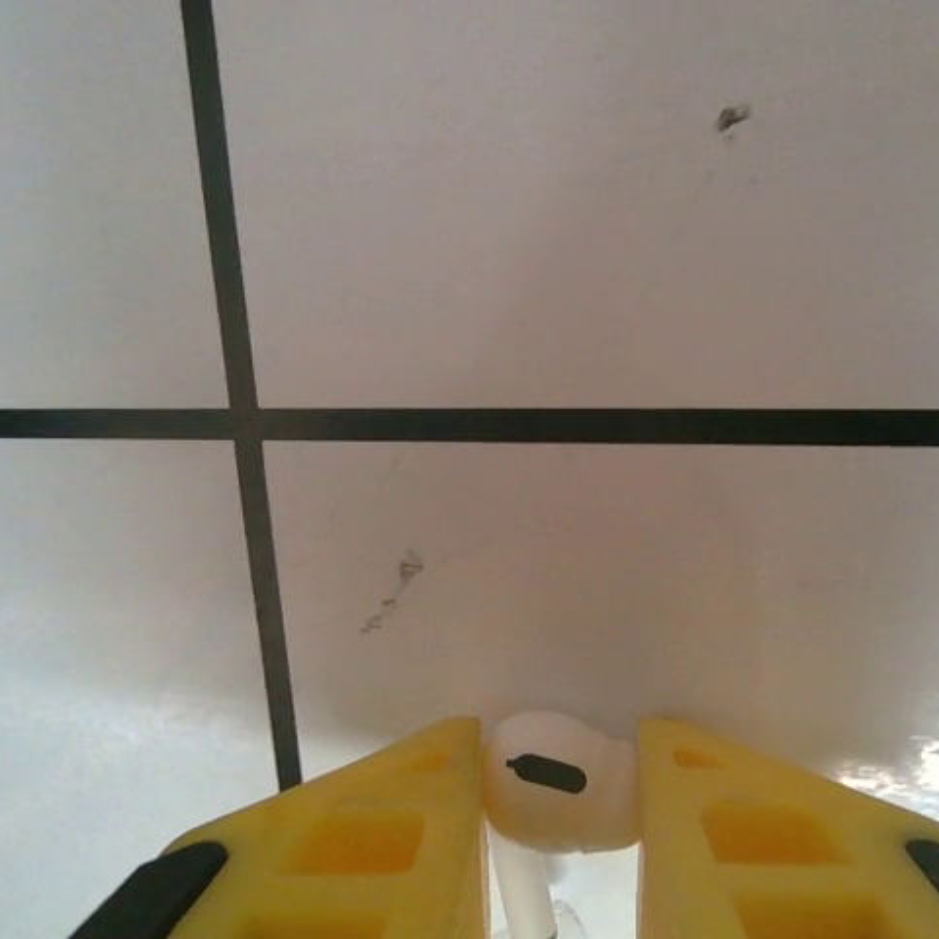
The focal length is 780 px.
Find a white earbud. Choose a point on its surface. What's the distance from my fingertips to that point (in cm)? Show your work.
Where the fingertips would meet: pixel (562, 762), depth ≈ 9.3 cm
White earbud: pixel (560, 781), depth ≈ 9.0 cm
Forward = object depth - fingertip depth = 9.0 - 9.3 = -0.3 cm
Right of the fingertips ≈ 0.0 cm
Down from the fingertips ≈ 0.1 cm
Straight-line distance = √(forward² + right² + down²) = √((-0.3)² + 0.0² + 0.1²) = 0.3 cm
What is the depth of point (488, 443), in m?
0.090
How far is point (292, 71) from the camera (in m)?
0.084
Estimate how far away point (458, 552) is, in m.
0.094
